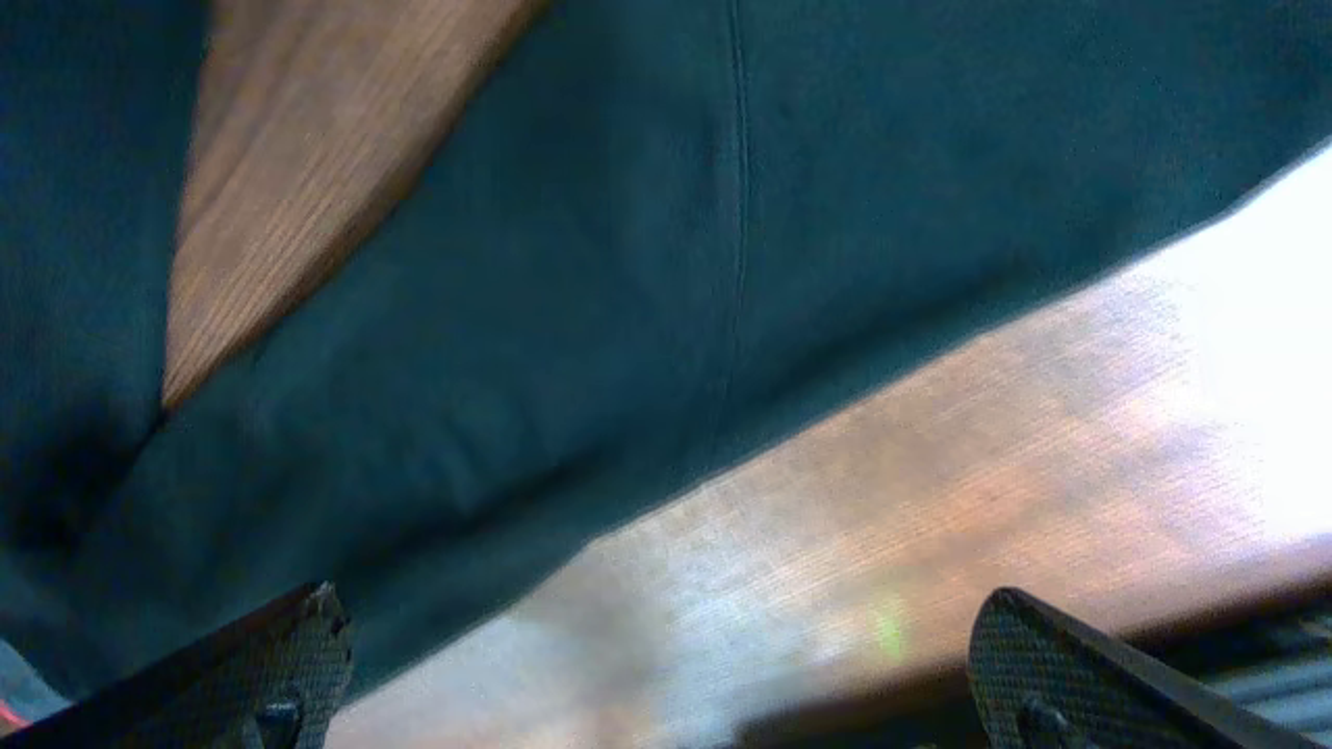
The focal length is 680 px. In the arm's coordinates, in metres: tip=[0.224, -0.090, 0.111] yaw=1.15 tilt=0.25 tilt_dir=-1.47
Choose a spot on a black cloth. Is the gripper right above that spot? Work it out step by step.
Black cloth: at (756, 190)
Going straight down, the gripper lands at: (752, 282)
Offset right in the picture ≈ -0.001 m
Offset up in the picture ≈ 0.027 m
Picture right, in the arm's axes = (cos(yaw), sin(yaw)) = (cos(1.15), sin(1.15)) = (0.408, 0.913)
Picture up, in the arm's axes = (-sin(yaw), cos(yaw)) = (-0.913, 0.408)
Move = offset right · picture right + offset up · picture up = -0.001 · (0.408, 0.913) + 0.027 · (-0.913, 0.408) = (-0.025, 0.010) m
Goal = tip + move = (0.224, -0.090) + (-0.025, 0.010) = (0.199, -0.080) m
Length of the move = √((-0.025)² + 0.010²) = 0.027 m
Lined up (within 0.02 m)? 0.027 ≥ 0.02, so no
